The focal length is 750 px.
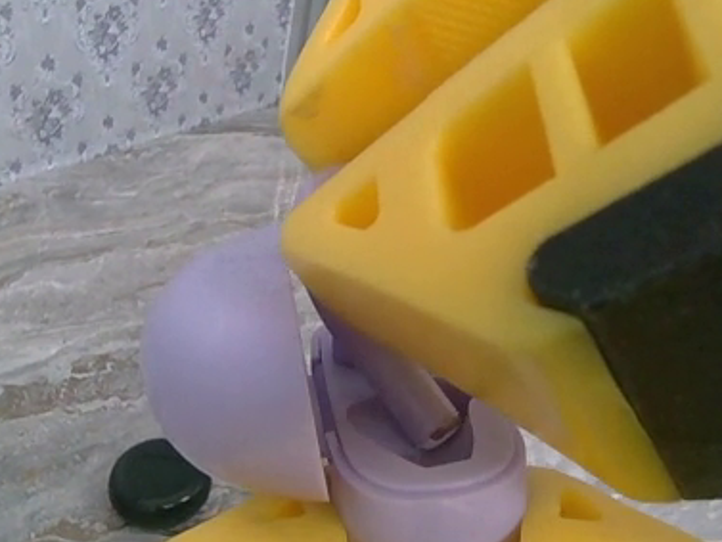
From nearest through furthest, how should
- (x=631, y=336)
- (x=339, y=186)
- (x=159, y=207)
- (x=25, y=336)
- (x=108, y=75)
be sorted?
(x=631, y=336) → (x=339, y=186) → (x=25, y=336) → (x=159, y=207) → (x=108, y=75)

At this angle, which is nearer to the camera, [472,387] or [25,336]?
[472,387]

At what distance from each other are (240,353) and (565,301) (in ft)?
0.12

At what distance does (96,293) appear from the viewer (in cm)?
51.8

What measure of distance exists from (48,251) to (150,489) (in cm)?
23.9

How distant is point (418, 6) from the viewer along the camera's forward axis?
7.0 cm

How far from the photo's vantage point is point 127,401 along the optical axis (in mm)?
445

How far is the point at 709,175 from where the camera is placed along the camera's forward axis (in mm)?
36

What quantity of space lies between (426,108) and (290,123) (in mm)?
25

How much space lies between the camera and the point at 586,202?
1.66 inches

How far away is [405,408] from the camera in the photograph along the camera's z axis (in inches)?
3.09

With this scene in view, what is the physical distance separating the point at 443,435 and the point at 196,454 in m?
0.03

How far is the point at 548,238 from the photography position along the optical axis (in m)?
0.04

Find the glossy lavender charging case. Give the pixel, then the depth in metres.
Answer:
(418,518), 0.076 metres

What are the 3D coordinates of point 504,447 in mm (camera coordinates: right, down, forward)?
(15, 19, 79)

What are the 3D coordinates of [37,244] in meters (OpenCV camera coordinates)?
(-0.229, -0.020, 0.551)

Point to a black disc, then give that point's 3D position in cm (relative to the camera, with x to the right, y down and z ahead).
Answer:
[159, 483], at (-9.8, 10.4, 37.9)

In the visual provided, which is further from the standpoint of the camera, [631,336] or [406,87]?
[406,87]

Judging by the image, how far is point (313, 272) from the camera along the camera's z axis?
68 mm
